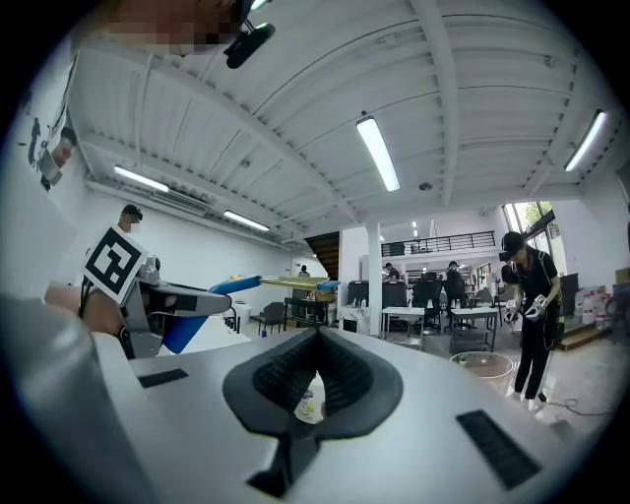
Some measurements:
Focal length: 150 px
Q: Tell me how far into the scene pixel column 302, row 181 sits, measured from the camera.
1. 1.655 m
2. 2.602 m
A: 2
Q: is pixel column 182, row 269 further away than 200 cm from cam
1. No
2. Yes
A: 2
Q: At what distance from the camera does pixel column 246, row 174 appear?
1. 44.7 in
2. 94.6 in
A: 2
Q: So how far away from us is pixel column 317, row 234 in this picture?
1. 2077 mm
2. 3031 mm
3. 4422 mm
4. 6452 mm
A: 3
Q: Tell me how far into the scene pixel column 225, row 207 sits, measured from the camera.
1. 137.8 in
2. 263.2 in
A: 1
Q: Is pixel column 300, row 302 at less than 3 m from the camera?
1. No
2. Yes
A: 1
